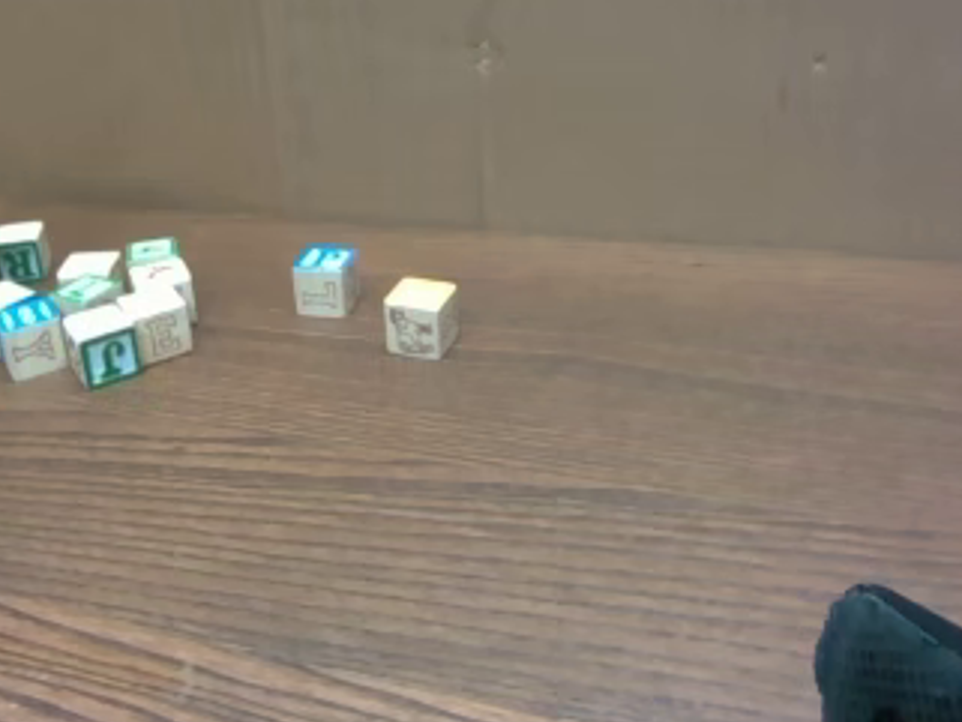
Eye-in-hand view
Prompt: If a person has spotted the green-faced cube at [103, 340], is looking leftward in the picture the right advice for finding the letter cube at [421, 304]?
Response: No

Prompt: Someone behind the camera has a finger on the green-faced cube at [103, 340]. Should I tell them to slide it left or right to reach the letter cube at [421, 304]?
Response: Right

